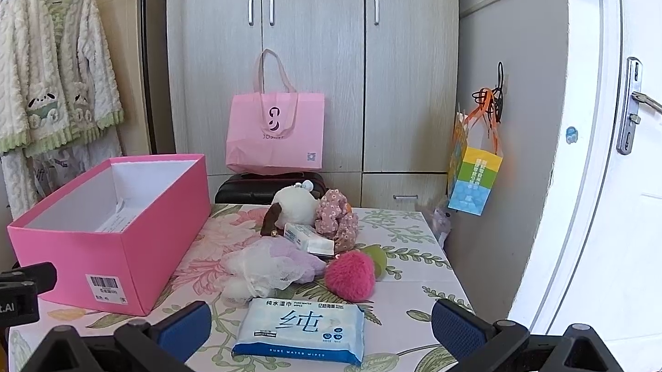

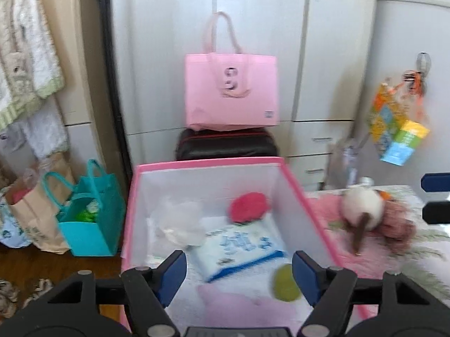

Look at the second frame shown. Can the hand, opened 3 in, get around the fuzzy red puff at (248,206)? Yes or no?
Yes
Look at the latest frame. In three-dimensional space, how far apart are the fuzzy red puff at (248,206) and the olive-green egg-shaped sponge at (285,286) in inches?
About 4.9 in.
